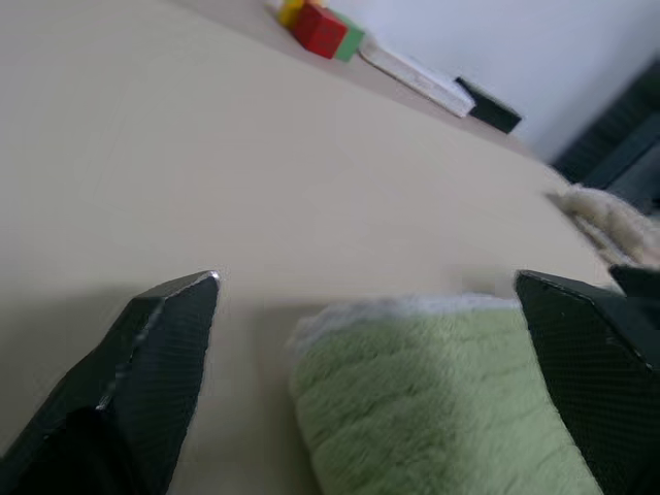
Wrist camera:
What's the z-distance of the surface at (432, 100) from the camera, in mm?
593
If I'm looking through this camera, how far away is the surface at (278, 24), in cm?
44.2
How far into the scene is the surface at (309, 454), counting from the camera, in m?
0.100
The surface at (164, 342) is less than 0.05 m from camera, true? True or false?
false
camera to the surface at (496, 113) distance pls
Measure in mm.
711
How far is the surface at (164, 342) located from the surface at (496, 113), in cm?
76.2
